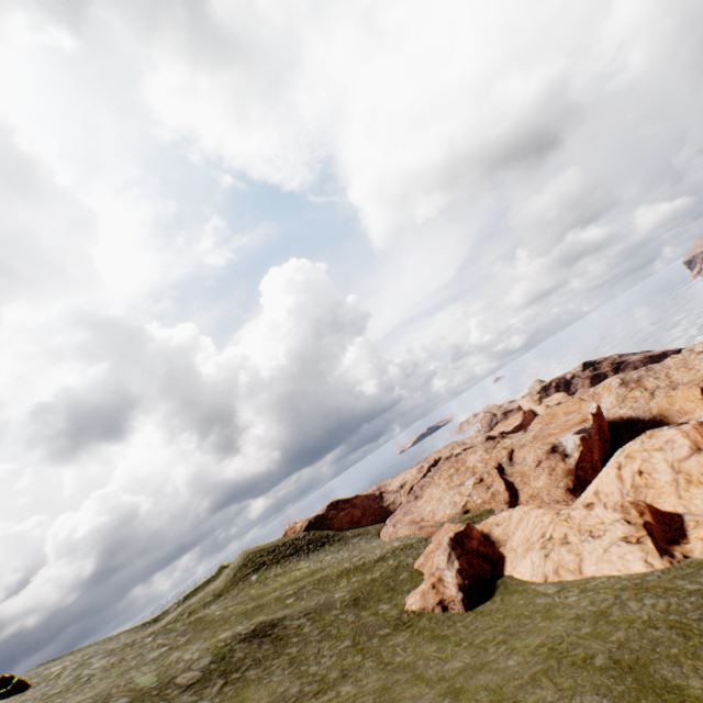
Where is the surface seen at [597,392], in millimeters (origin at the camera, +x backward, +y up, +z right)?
(-71688, -8401, 50069)

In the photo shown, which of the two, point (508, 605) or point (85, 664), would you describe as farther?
point (85, 664)

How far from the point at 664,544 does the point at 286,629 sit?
23287 millimetres

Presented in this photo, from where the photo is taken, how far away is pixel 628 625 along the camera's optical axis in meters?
13.1

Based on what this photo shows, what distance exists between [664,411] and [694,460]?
129 feet

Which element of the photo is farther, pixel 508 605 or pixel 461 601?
pixel 461 601

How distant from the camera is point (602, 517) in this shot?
21.4m

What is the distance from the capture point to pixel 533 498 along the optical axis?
40.8 metres

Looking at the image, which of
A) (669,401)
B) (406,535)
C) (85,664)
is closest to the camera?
(85,664)

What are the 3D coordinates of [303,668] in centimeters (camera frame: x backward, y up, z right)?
(-1891, -1705, -257)

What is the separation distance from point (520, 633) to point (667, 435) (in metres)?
20.4

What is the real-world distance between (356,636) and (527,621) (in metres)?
10.5

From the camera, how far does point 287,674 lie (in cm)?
1856

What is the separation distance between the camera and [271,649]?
71.3 ft

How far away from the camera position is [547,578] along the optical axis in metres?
21.6

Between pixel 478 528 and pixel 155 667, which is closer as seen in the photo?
pixel 155 667

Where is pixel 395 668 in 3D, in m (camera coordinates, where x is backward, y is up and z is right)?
(-16.61, -14.97, 2.10)

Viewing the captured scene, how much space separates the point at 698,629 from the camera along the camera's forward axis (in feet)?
39.0

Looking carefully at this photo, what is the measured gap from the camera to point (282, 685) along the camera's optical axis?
17.6 metres

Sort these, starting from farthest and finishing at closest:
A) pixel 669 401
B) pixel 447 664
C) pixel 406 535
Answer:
pixel 669 401 → pixel 406 535 → pixel 447 664

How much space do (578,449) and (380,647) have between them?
3222 centimetres

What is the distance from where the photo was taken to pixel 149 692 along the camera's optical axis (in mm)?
18625

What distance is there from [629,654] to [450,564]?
15.3 metres
